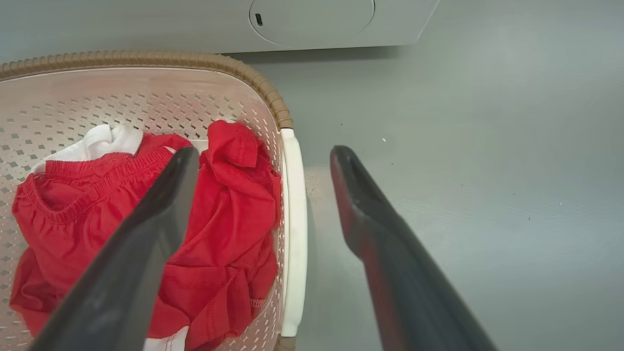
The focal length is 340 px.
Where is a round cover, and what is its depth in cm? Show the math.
Location: (312, 10)
Opposite edges: (248, 11), (375, 11)
Size in the image = 375 - 248 = 127 px
True size: about 11.0 cm
Depth = focal length * true size / size in the image = 340 * 11.0 / 127 = 29.4 cm
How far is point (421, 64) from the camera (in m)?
0.345
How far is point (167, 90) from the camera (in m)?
0.265
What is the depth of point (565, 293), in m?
0.252
